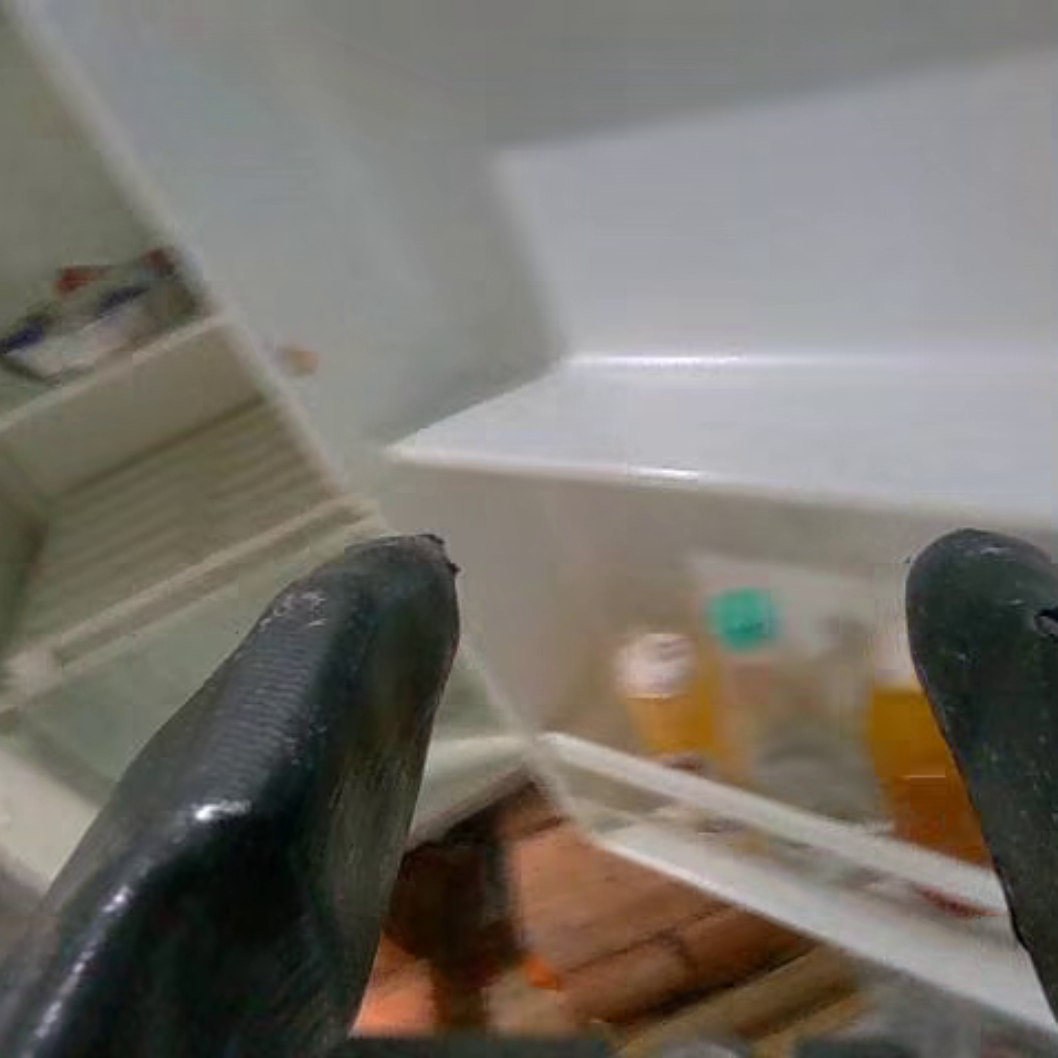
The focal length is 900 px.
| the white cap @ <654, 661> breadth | 3.5 cm. |
